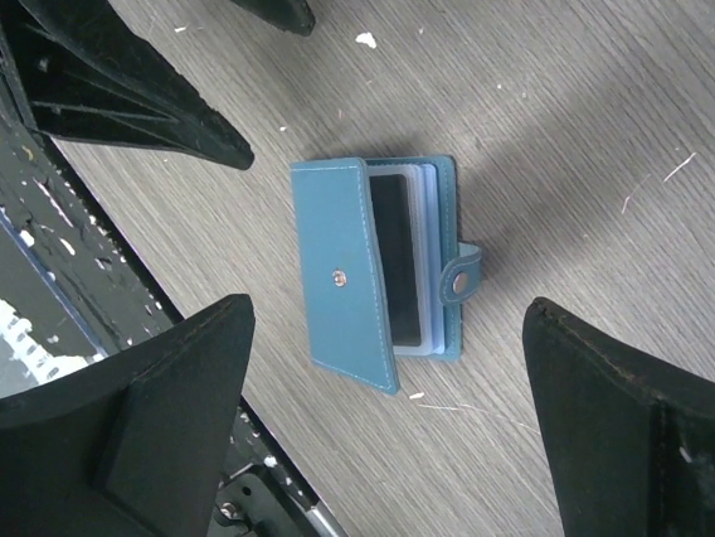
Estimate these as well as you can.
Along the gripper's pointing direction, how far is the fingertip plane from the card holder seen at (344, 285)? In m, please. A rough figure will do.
0.06 m
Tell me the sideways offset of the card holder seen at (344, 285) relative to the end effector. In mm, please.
19 mm to the left
